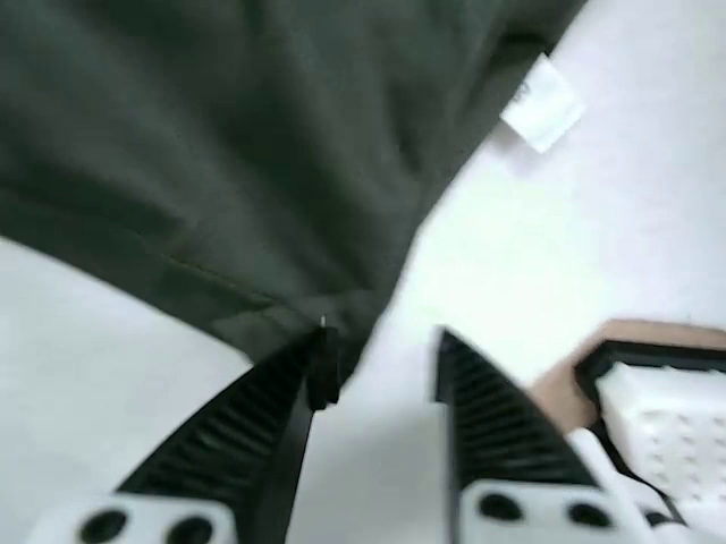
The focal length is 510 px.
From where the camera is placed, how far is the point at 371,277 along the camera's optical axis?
135mm

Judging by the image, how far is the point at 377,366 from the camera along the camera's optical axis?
15.4 cm

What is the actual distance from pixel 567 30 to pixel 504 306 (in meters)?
0.071

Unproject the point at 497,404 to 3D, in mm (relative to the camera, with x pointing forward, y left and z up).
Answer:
(101, -26, -26)

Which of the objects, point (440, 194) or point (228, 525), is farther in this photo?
point (440, 194)

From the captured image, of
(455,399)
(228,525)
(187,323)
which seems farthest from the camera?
(187,323)

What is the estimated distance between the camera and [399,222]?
0.420 ft

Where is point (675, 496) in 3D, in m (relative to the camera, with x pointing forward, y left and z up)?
(0.159, -0.097, -0.070)

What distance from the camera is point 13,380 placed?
0.151m

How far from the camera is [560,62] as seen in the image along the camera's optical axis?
11.7 centimetres

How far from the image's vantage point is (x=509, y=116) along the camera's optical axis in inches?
4.76

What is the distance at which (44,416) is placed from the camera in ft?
0.515

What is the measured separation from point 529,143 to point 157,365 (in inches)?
4.68

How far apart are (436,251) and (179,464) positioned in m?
0.081

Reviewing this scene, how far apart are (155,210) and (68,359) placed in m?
0.058

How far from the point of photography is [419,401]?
0.525 ft

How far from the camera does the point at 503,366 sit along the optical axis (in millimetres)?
156

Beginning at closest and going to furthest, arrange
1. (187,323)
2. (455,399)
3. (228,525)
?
(228,525) < (455,399) < (187,323)

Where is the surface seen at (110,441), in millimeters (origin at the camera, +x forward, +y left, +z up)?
(162, 80, -53)

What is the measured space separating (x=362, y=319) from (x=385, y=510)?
0.082 meters

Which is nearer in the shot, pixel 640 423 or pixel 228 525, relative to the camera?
pixel 228 525

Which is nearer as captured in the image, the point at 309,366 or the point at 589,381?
the point at 309,366
